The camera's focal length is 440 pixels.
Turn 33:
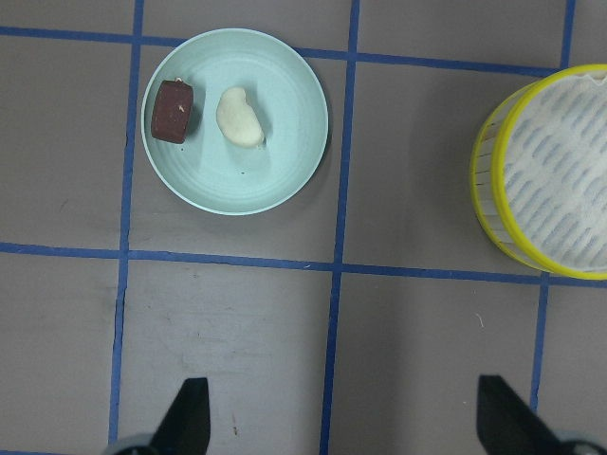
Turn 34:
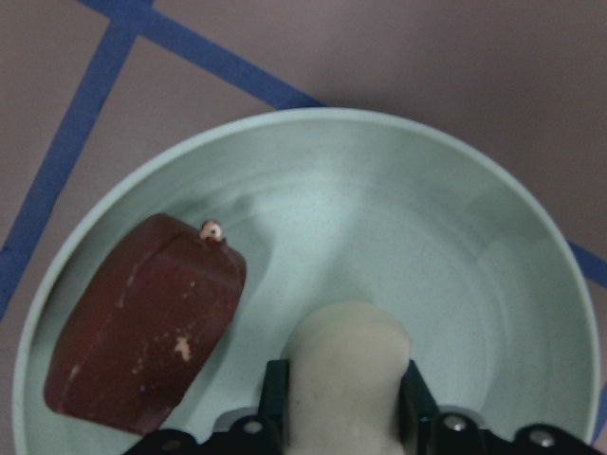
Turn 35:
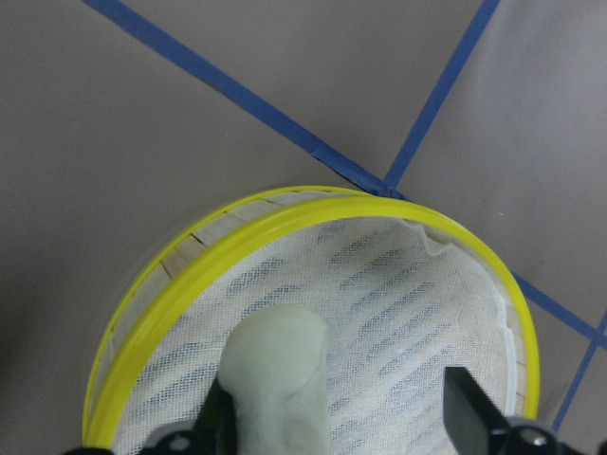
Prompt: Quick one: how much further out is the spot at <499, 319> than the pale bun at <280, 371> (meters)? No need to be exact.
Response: Roughly 0.10 m.

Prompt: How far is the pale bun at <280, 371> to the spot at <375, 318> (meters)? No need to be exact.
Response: Roughly 0.10 m.

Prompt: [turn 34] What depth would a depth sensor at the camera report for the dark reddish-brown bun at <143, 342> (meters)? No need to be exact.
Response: Roughly 0.12 m.

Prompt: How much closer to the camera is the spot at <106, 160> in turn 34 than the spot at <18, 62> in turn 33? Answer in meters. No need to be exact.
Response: 0.33 m.

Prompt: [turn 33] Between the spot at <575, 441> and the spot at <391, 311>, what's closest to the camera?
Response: The spot at <575, 441>.

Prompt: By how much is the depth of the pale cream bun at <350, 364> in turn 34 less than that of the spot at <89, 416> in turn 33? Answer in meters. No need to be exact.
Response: 0.36 m.

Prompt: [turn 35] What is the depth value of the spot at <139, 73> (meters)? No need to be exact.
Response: Roughly 0.19 m.

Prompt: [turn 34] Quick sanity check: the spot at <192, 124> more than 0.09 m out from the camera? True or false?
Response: True.

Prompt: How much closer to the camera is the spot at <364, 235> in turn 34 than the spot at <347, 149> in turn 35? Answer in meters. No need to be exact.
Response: 0.08 m.

